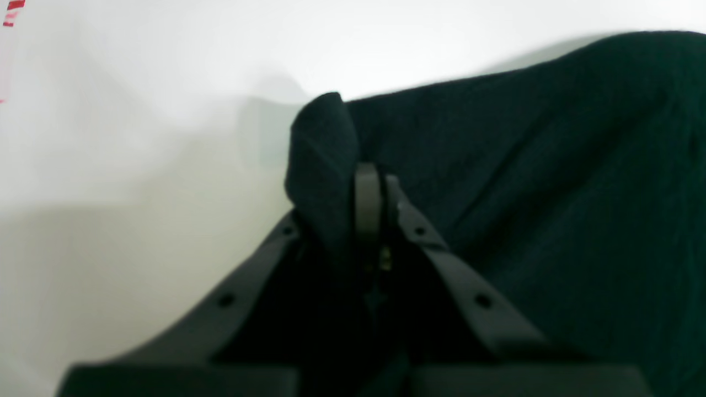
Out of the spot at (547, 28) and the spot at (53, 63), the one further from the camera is the spot at (547, 28).
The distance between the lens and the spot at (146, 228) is 119 mm.
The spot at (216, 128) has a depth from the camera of 122 mm.
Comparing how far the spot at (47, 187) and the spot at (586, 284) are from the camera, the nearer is the spot at (47, 187).
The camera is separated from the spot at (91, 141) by 115 mm.
